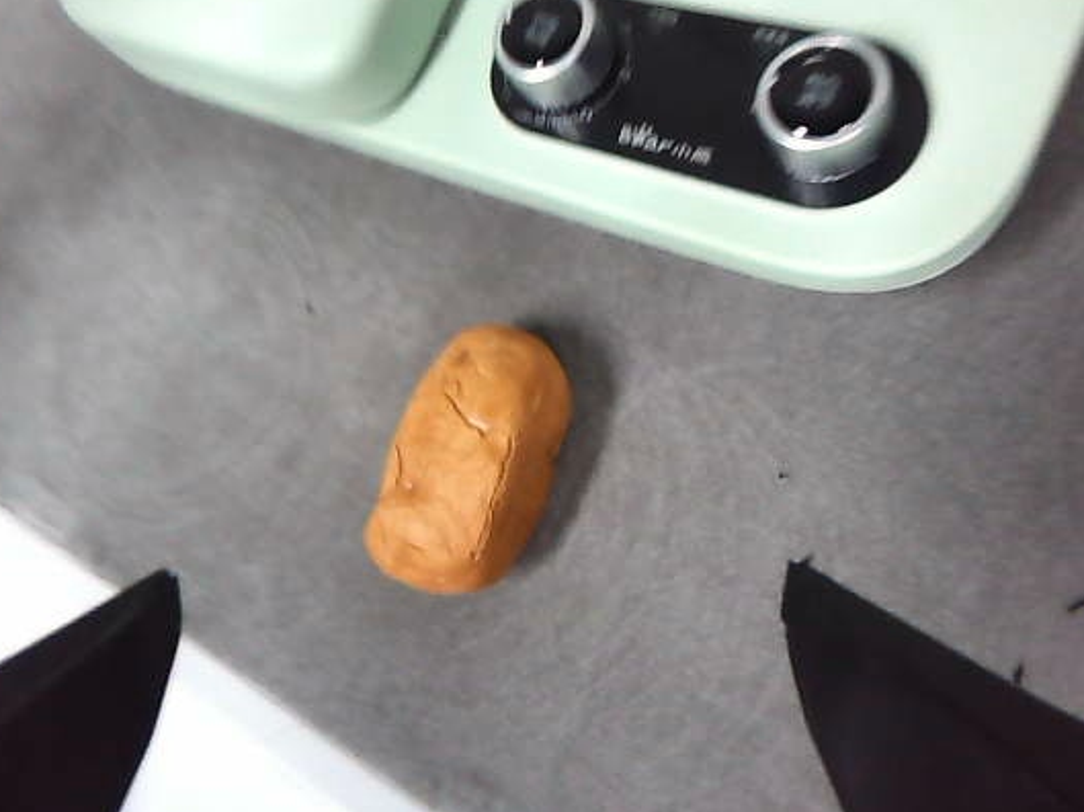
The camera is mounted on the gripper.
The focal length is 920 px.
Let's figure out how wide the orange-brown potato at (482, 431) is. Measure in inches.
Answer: 2.2 inches.
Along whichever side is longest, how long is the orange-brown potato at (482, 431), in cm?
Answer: 9.0 centimeters.
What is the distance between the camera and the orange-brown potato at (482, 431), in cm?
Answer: 29.1 centimeters.
